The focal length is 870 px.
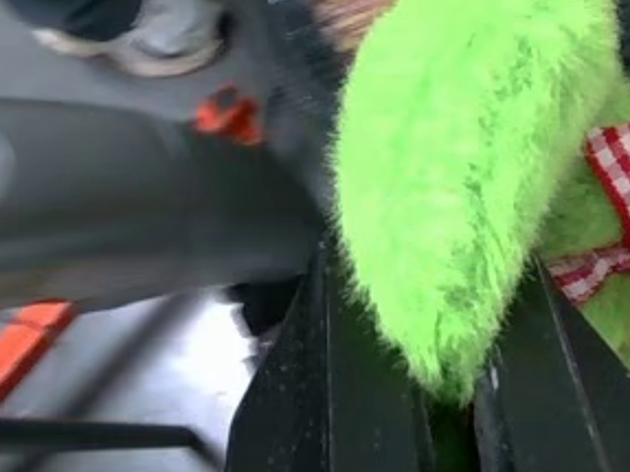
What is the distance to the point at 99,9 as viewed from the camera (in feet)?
3.276

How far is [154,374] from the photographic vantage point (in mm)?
1011

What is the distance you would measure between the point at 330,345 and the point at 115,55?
1079 millimetres

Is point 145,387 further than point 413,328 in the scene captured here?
Yes

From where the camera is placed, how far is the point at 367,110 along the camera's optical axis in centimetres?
7.6

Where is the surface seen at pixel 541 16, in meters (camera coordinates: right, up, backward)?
(0.019, 0.018, -0.071)

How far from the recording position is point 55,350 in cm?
104.3

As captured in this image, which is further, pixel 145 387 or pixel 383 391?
pixel 145 387

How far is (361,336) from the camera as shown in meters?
0.069

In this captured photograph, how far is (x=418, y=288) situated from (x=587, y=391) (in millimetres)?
15

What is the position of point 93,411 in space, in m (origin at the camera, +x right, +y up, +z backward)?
(-0.255, -0.201, -1.020)

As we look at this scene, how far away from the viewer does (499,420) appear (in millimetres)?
65

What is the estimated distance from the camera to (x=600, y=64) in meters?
0.075

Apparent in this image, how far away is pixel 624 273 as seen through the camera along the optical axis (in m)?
0.100

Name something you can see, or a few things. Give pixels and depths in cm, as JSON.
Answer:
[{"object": "fuzzy green zip tag", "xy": [479, 110], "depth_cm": 6.9}]

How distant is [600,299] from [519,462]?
41 mm
